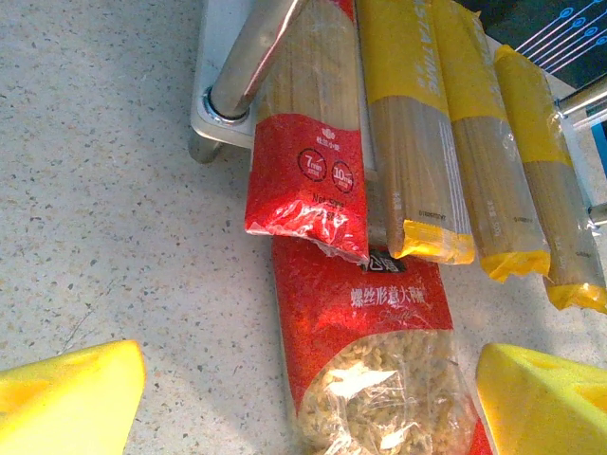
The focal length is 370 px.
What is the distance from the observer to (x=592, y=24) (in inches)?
23.43

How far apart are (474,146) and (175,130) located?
25.6cm

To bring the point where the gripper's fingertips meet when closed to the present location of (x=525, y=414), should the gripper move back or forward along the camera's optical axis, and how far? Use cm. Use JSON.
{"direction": "back", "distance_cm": 2.1}

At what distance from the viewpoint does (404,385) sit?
26.7 cm

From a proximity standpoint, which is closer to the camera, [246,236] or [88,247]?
[88,247]

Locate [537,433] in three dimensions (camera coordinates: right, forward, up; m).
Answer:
(0.044, 0.069, -0.039)

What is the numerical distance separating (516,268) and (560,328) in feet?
0.759

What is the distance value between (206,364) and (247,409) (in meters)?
0.042

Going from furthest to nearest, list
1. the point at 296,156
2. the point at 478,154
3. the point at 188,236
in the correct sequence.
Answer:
1. the point at 478,154
2. the point at 188,236
3. the point at 296,156

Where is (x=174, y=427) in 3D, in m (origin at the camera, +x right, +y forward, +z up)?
(-0.080, 0.227, -0.124)

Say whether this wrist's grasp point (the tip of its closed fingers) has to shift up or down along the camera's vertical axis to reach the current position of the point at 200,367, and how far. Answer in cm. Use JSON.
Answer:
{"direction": "down", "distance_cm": 5.9}

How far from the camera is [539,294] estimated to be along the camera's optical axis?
0.460m

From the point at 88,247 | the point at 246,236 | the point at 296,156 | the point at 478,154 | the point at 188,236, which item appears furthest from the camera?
the point at 478,154

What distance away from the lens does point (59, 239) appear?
227 mm

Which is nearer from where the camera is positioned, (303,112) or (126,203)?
(303,112)

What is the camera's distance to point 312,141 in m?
0.220

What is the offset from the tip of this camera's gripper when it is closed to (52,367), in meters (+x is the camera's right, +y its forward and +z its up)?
(-0.053, -0.017, 0.005)

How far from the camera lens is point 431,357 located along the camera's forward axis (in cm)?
28.4

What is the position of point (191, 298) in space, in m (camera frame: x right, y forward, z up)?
(-0.078, 0.255, -0.049)

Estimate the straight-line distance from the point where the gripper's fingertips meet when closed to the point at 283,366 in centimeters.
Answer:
19.3

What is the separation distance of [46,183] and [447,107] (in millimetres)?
312

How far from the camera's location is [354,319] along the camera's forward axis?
260mm

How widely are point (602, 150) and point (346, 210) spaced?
81.2cm

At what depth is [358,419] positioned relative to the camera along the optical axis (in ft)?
0.819

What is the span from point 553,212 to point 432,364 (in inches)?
8.09

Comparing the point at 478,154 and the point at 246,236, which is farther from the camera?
the point at 478,154

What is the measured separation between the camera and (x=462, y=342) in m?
0.370
